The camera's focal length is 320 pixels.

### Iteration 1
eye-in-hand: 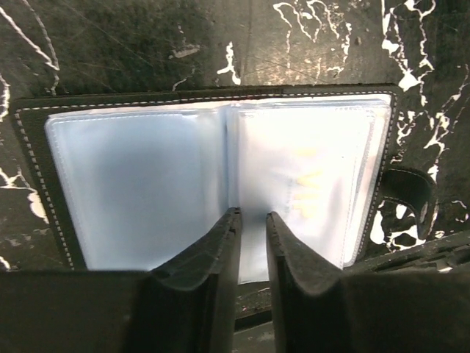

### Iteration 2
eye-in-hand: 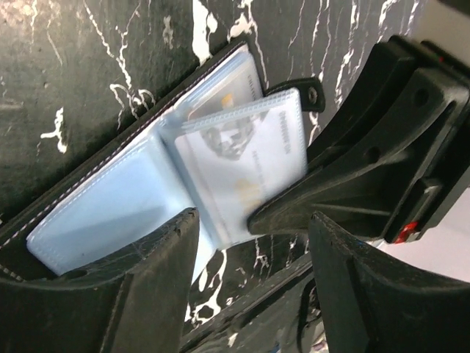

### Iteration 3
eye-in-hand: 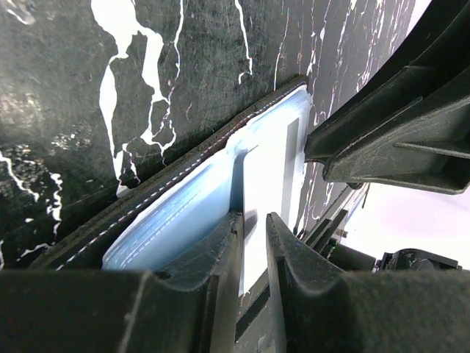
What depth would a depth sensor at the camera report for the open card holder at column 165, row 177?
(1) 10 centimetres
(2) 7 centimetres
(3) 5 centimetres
1
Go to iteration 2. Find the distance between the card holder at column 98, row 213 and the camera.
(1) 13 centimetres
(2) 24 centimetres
1
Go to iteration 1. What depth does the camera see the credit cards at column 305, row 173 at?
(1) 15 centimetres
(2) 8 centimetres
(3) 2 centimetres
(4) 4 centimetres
1
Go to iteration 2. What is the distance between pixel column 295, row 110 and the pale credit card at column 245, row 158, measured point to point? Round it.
3 centimetres.
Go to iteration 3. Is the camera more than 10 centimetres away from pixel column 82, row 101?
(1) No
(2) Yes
1
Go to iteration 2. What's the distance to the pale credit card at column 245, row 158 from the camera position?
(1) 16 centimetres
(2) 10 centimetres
1
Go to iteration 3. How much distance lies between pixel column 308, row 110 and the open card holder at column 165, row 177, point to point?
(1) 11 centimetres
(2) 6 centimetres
1
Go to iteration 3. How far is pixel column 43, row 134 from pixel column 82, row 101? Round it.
1 centimetre.
